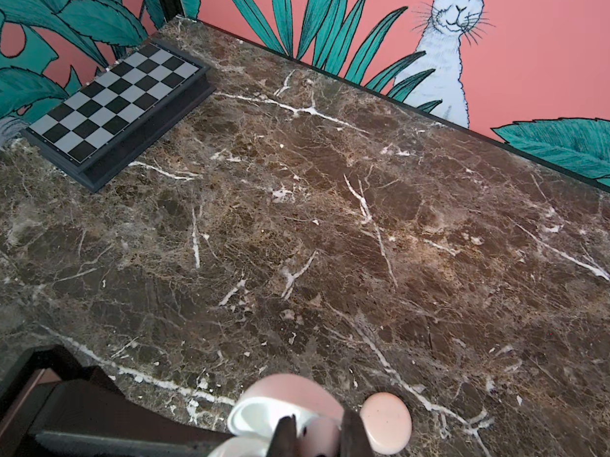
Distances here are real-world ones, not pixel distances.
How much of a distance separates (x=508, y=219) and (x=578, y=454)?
0.830 feet

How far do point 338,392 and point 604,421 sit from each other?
0.27 metres

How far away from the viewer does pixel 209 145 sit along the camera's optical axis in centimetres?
50.4

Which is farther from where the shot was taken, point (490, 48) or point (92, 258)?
point (490, 48)

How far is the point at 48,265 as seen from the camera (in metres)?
0.41

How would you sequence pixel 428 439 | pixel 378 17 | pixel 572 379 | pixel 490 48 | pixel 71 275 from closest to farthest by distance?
pixel 428 439 < pixel 572 379 < pixel 71 275 < pixel 490 48 < pixel 378 17

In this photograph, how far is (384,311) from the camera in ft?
1.23

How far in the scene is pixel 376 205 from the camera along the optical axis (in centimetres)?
44.9

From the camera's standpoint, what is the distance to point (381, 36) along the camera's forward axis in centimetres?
52.8

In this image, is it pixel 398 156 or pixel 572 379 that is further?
pixel 398 156

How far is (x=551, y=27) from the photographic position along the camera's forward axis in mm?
411

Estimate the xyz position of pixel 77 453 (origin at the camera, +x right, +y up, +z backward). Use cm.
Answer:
(-7.9, -7.3, -11.3)

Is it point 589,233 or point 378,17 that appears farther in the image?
point 378,17

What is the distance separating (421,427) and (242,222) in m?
0.30

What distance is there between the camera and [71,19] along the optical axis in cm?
56.7

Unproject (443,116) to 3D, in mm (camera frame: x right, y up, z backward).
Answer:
(236, 176, -562)

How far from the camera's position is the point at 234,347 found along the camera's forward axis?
0.36 metres

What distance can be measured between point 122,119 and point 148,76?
0.09 meters

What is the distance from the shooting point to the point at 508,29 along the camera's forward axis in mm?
435

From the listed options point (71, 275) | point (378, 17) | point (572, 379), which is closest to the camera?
point (572, 379)

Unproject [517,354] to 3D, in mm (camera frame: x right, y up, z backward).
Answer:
(234, -130, -350)

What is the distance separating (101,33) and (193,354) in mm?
578

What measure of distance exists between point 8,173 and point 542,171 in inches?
30.07
